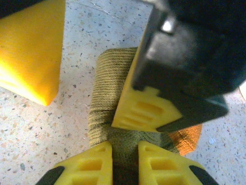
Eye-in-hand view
Operator: Depth reading at the olive-green sock located at x=106, y=96?
Robot: About 101mm
Operator: Does the end effector have to travel left to line up with the olive-green sock located at x=106, y=96? (Y/N)
Robot: Y
Operator: Which direction, up or down in its own view, must the hand go to point right at the olive-green sock located at x=106, y=96?
Robot: Up
